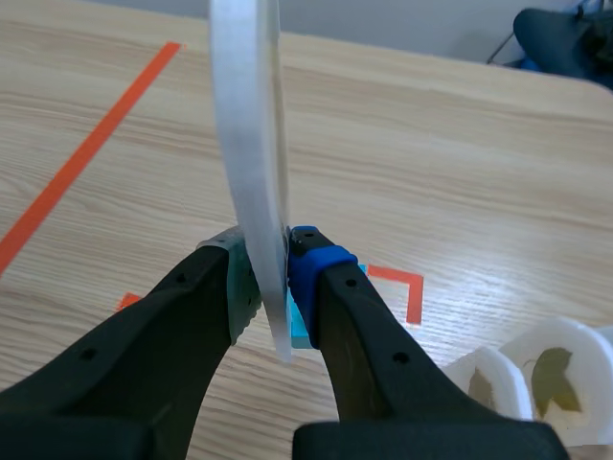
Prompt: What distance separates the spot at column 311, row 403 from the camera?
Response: about 242 mm

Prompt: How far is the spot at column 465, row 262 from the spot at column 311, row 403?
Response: about 167 mm

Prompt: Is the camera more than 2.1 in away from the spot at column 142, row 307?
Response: yes

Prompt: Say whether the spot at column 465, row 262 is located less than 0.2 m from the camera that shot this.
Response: no

